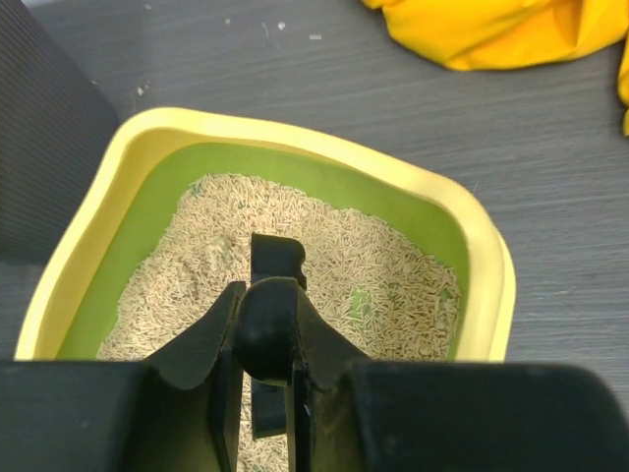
Operator: What's the camera depth reading for the spot at pixel (174, 86) in inches?
Robot: 17.2 inches
Operator: I need the actual distance from the scoop handle @ (267, 319) to the litter @ (353, 256), not the on-screen one. Report lengths in inches.
Robot: 9.5 inches
Operator: The scoop handle @ (267, 319) vs the litter @ (353, 256): is the first one farther from the camera? Write 1 for yes and 0 for no.
Robot: 0
Operator: closer one? the spot at pixel (216, 219) / the spot at pixel (267, 330)
Robot: the spot at pixel (267, 330)
Operator: How far off is the spot at pixel (35, 223) from whoever took this picture in inches?
Robot: 13.2 inches
Operator: camera to the spot at pixel (414, 161) distance pls
Report lengths in inches.
Robot: 14.9 inches
